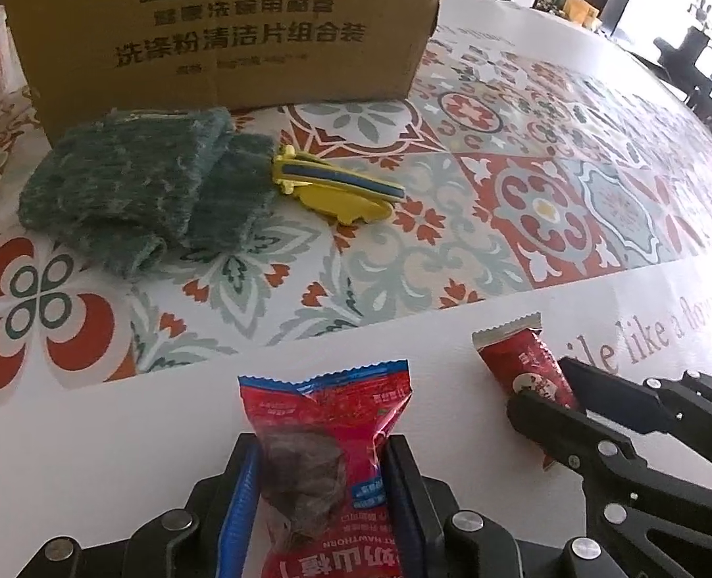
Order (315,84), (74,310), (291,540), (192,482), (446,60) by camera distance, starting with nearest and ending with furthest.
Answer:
(291,540)
(192,482)
(74,310)
(315,84)
(446,60)

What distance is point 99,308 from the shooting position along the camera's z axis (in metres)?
0.14

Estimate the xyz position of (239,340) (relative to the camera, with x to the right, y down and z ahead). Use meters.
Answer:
(-0.044, 0.019, 0.149)

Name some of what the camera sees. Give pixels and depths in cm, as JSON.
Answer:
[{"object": "cardboard box", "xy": [228, 2], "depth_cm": 15.6}, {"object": "red hawthorn snack packet", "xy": [326, 488], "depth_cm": 9.6}, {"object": "teal knitted cloth", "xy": [142, 186], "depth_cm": 14.7}]

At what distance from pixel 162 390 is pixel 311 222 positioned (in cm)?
9.9

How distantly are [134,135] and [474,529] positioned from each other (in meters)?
0.20

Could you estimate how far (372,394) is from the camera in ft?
0.38

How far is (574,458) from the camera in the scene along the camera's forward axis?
4.43 inches

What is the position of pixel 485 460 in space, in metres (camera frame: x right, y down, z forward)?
(0.051, 0.065, 0.141)

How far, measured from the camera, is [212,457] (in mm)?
124

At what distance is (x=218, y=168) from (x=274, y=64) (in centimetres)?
7.6

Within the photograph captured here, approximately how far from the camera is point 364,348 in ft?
0.52

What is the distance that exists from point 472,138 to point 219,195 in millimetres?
174

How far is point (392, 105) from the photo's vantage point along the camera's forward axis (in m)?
0.26

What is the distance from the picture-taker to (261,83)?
208 millimetres

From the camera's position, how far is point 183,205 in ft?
0.48

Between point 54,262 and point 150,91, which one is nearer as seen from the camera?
point 54,262
